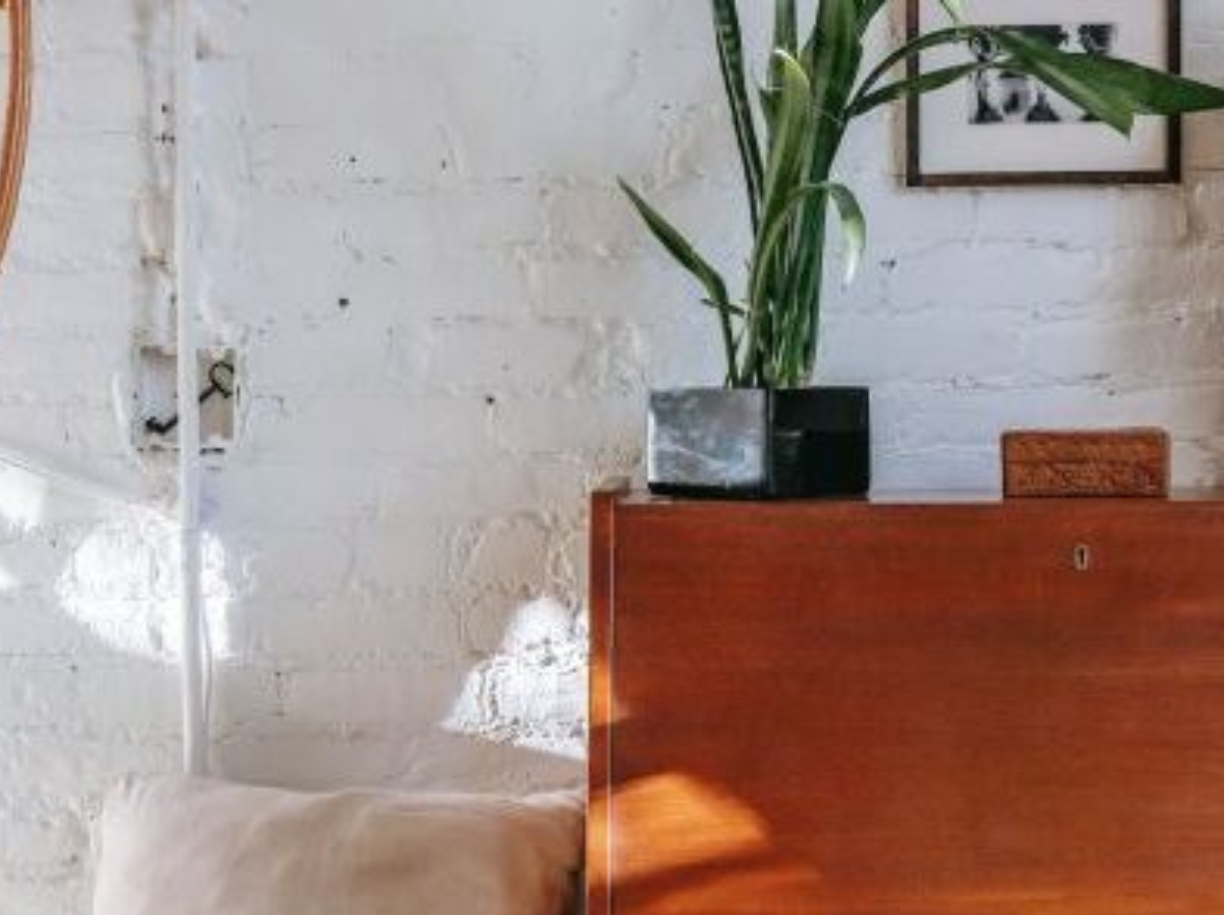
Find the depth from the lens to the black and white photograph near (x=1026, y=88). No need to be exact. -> The distance from the camera to the black and white photograph near (x=1026, y=88) is 224 cm.
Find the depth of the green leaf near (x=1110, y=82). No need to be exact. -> The distance from the camera to the green leaf near (x=1110, y=82) is 193 cm.
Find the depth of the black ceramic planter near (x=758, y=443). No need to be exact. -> The distance from the camera to the black ceramic planter near (x=758, y=443) is 193 cm.
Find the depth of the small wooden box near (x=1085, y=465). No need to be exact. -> The distance from the camera to the small wooden box near (x=1085, y=465) is 190 cm.
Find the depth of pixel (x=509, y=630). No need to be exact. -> The distance from the camera to pixel (x=509, y=630) is 230 cm.
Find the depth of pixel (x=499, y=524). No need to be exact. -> The distance from the camera to pixel (x=499, y=524) is 230 cm.
